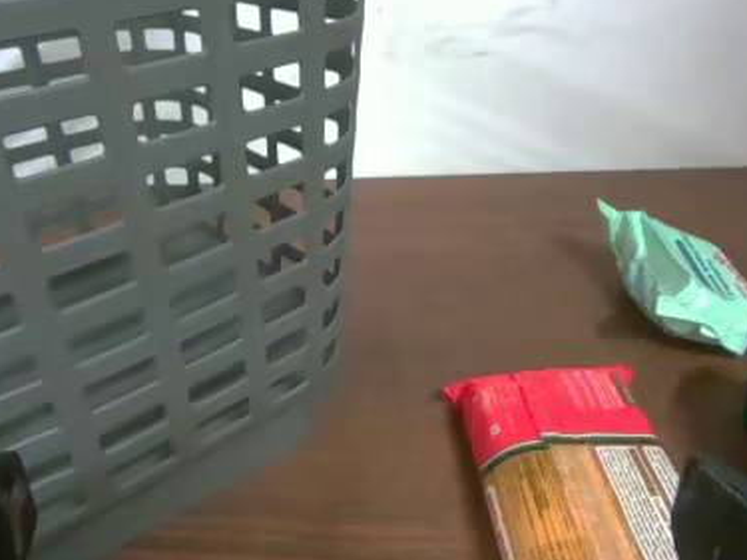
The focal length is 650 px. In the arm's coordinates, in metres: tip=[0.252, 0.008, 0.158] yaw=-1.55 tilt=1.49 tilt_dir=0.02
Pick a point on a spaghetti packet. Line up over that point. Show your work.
Spaghetti packet: at (588, 479)
Going straight down, the gripper lands: below the image
Gap right in the image ≈ 0.086 m
Gap up in the image ≈ 0.114 m
Image right, in the arm's axes = (cos(yaw), sin(yaw)) = (cos(-1.55), sin(-1.55)) = (0.021, -1.000)
Image up, in the arm's axes = (-sin(yaw), cos(yaw)) = (1.000, 0.021)
Move = gap right * image right + gap up * image up = 0.086 * (0.021, -1.000) + 0.114 * (1.000, 0.021) = (0.116, -0.084) m
New position = tip + move = (0.252, 0.008) + (0.116, -0.084) = (0.368, -0.076) m
Length of the move = sqrt(0.116^2 + (-0.084)^2) = 0.143 m
Already lined up (within 0.02 m)? 0.143 >= 0.02, so no
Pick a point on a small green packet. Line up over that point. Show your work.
Small green packet: at (680, 276)
Going straight down, the gripper lands: below the image
Gap right in the image ≈ 0.179 m
Gap up in the image ≈ 0.250 m
Image right, in the arm's axes = (cos(yaw), sin(yaw)) = (cos(-1.55), sin(-1.55)) = (0.021, -1.000)
Image up, in the arm's axes = (-sin(yaw), cos(yaw)) = (1.000, 0.021)
Move = gap right * image right + gap up * image up = 0.179 * (0.021, -1.000) + 0.250 * (1.000, 0.021) = (0.254, -0.174) m
New position = tip + move = (0.252, 0.008) + (0.254, -0.174) = (0.506, -0.166) m
Length of the move = sqrt(0.254^2 + (-0.174)^2) = 0.308 m
Already lined up (within 0.02 m)? 0.308 >= 0.02, so no
